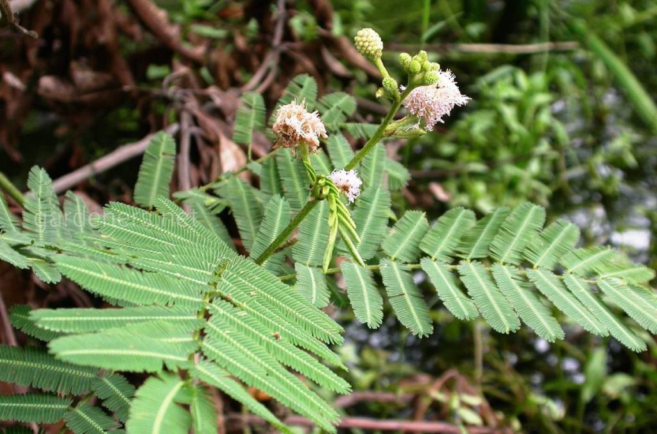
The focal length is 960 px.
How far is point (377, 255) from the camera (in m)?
0.31
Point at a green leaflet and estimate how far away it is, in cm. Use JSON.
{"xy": [112, 318], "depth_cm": 22.9}
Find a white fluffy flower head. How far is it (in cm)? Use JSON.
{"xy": [435, 99], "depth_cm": 28.5}
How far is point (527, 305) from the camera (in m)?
0.29
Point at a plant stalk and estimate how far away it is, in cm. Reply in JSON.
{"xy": [287, 232], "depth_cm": 28.1}
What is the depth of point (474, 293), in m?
0.29
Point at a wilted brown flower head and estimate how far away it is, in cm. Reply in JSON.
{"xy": [298, 127], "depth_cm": 28.0}
